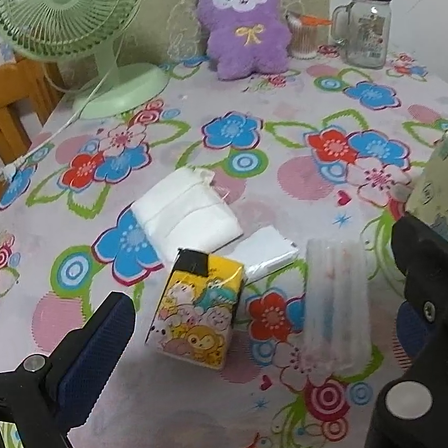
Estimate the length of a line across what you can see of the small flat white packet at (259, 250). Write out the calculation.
Real size ≈ 3.5 cm
Edge pixels: (250, 235), (274, 272)
Size in pixels = √((274 - 250)² + (272 - 235)²) = 44 px
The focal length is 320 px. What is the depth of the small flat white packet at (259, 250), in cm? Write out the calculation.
Distance = focal length · real size / size in pixels = 320 · 3.5 / 44 = 25.5 cm
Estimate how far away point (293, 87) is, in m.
0.460
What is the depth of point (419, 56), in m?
0.658
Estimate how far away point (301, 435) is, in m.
0.160
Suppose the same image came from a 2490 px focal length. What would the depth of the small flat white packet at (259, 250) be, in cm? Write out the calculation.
Distance = focal length · real size / size in pixels = 2490 · 3.5 / 44 = 198.1 cm
